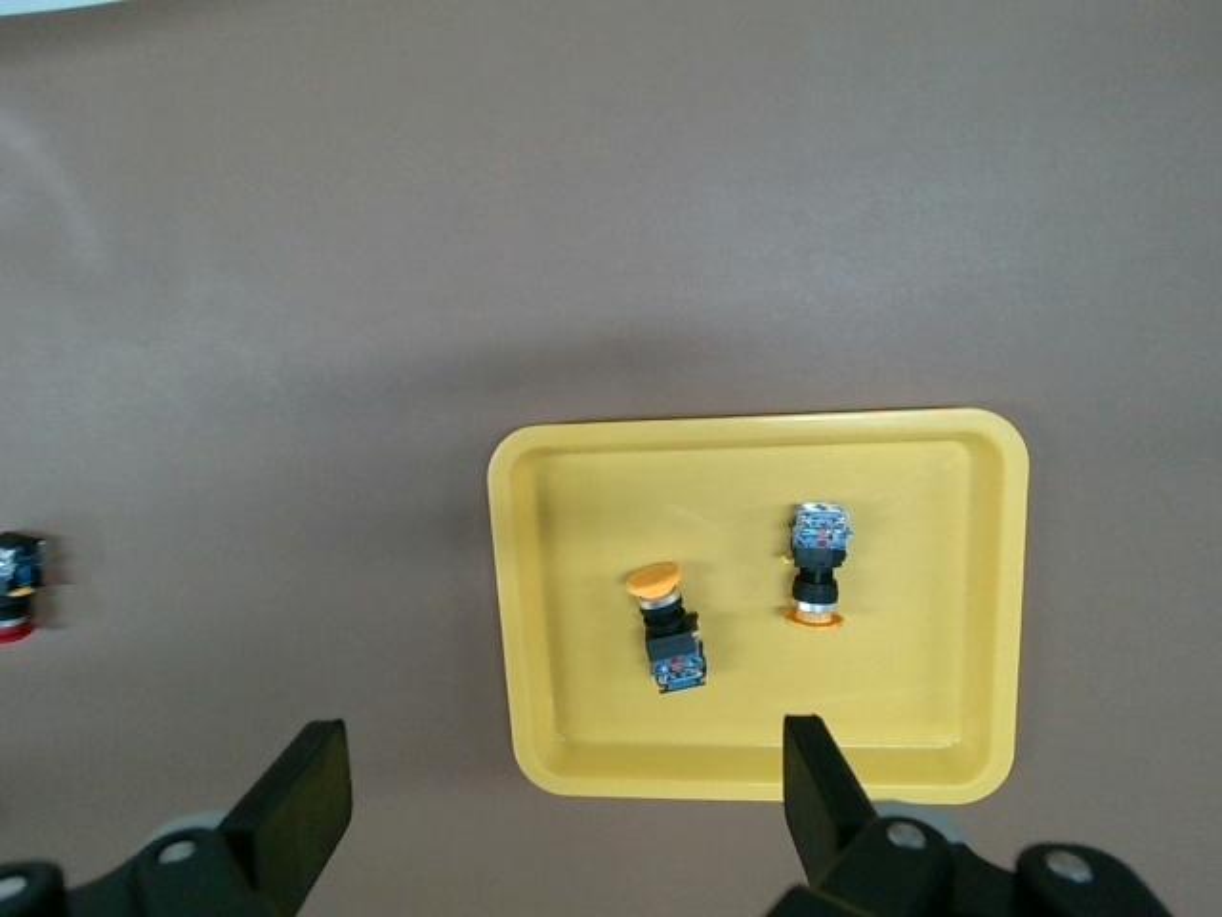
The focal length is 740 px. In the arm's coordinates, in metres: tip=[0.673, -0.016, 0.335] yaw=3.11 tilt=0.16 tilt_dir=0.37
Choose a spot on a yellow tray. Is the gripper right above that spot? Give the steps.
Yellow tray: at (753, 767)
Where the gripper would land: (669, 461)
Gap right in the picture ≈ 0.059 m
Gap up in the picture ≈ -0.212 m
Picture right, in the arm's axes = (cos(yaw), sin(yaw)) = (cos(3.11), sin(3.11)) = (-1.000, 0.032)
Picture up, in the arm's axes = (-sin(yaw), cos(yaw)) = (-0.032, -1.000)
Move = gap right × picture right + gap up × picture up = 0.059 × (-1.000, 0.032) + (-0.212) × (-0.032, -1.000) = (-0.052, 0.214) m
Target = tip + move = (0.673, -0.016) + (-0.052, 0.214) = (0.621, 0.198) m
Length of the move = √((-0.052)² + 0.214²) = 0.220 m
Lined up (within 0.02 m)? 0.220 ≥ 0.02, so no
